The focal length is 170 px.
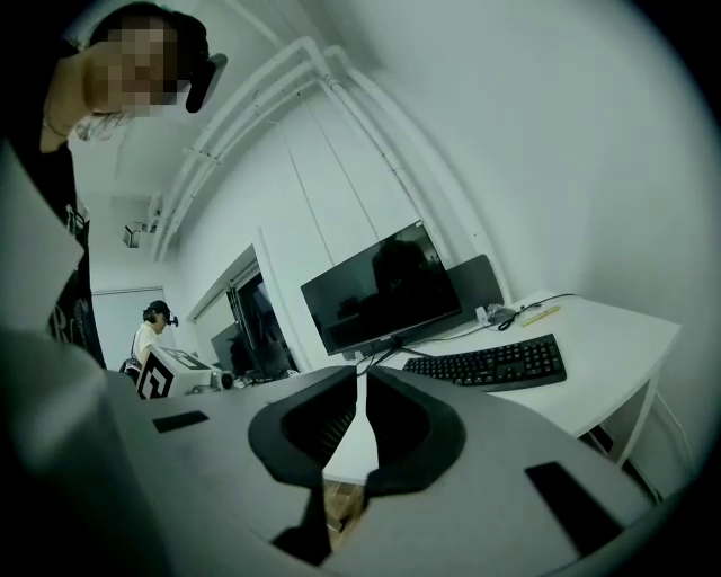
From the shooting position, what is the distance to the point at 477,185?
67.5 cm

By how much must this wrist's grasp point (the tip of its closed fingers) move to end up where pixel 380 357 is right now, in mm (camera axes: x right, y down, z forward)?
(93, 287, 630)

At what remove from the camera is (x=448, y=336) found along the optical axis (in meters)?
0.651

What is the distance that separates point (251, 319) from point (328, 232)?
140.2 cm

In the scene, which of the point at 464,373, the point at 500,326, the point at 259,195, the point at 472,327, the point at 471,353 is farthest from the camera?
the point at 259,195

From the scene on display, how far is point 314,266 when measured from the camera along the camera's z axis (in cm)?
105.7

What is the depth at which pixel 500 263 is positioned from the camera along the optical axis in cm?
66.8

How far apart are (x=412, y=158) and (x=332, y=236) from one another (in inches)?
25.21

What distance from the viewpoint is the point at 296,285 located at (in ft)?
3.649

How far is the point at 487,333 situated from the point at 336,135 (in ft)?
4.574

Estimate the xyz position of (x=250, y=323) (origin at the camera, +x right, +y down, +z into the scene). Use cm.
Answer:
(-123.5, 45.9, 169.0)

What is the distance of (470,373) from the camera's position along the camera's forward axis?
33.9cm

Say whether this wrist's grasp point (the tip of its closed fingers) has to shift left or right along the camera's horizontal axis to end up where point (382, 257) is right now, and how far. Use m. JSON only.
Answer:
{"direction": "right", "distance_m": 0.089}

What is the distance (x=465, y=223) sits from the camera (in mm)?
667

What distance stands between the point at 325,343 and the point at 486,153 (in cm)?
126.3

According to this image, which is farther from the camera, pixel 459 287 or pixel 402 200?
pixel 402 200

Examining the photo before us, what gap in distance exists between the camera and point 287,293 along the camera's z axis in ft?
3.750

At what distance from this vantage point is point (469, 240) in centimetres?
69.4

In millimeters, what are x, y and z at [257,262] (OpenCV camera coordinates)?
(-1007, -202, 1506)

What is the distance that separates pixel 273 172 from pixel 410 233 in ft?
4.102

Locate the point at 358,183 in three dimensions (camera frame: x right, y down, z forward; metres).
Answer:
(-0.015, -0.584, 0.919)

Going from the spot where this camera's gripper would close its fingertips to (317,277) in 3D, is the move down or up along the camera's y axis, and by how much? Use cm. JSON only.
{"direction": "up", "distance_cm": 7.7}

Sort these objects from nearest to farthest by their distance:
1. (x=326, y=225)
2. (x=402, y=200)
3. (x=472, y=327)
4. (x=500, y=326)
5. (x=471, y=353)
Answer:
1. (x=471, y=353)
2. (x=500, y=326)
3. (x=472, y=327)
4. (x=402, y=200)
5. (x=326, y=225)

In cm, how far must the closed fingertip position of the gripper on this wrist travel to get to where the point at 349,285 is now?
61.9

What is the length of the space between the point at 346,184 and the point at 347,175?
0.060 metres

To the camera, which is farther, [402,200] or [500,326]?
[402,200]

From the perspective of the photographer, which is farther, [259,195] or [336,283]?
[259,195]
